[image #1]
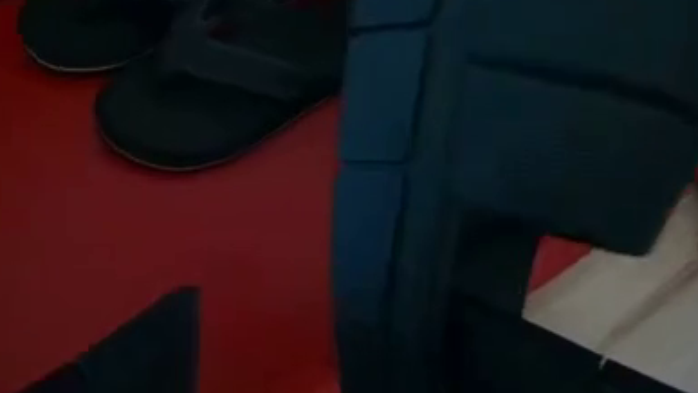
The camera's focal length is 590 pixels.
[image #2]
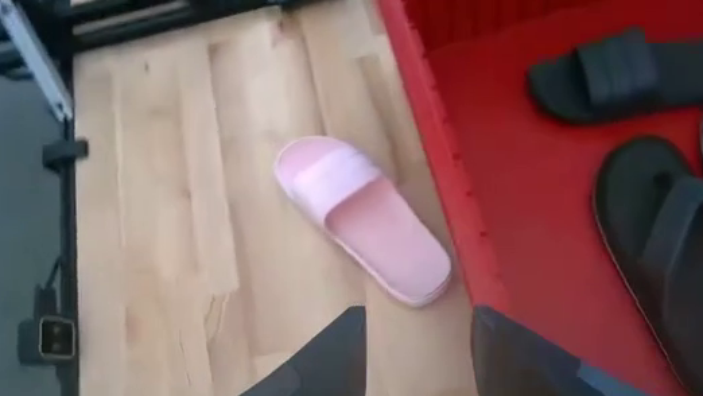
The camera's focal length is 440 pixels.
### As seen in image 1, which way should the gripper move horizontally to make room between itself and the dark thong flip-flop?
right

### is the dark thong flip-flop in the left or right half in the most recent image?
right

